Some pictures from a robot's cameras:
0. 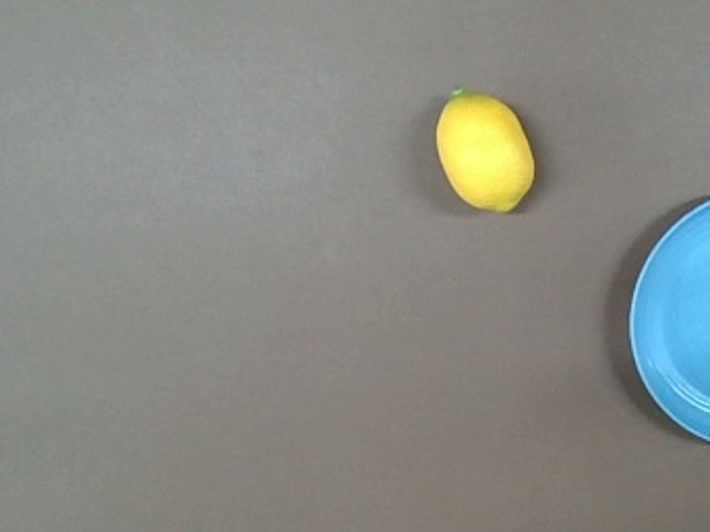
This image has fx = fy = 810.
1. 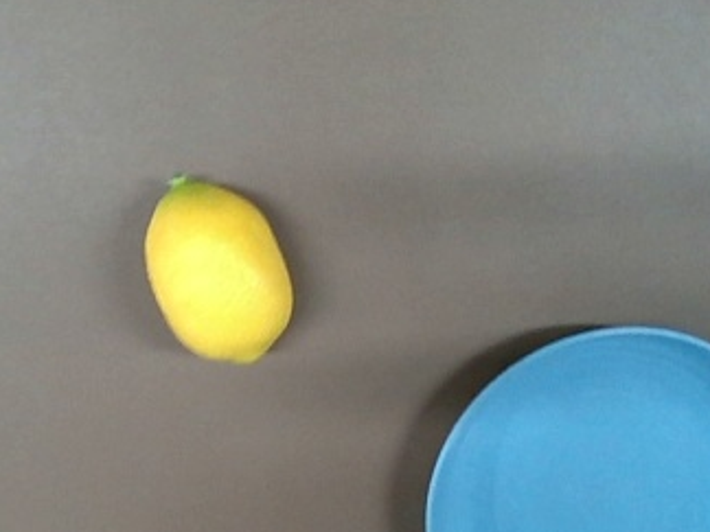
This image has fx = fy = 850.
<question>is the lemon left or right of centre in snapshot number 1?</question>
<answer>Left</answer>
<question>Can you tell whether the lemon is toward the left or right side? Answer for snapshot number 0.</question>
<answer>Right</answer>
